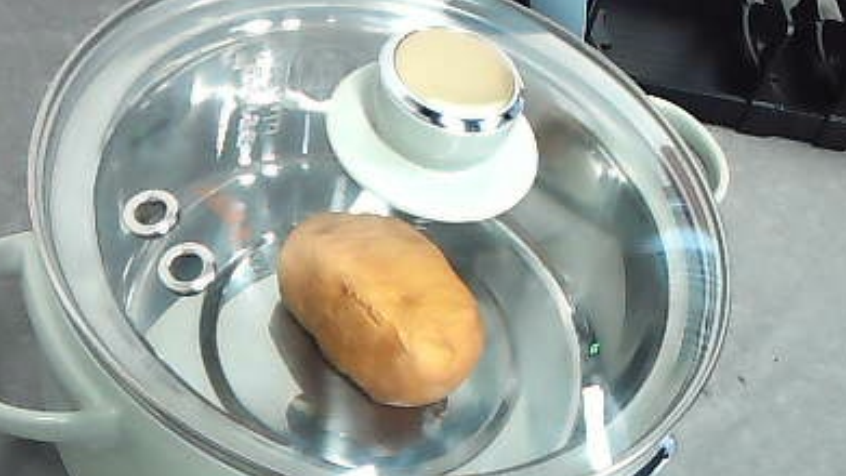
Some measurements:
Hit the lid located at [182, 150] from its right side, as seen in the image: would it move toward the picture's middle?
no
With y measured upward from the image's bottom edge, is the y of the potato greater than the y of the lid?
no
Is pulling the potato to the right in the photo a way to move it away from the lid?
yes
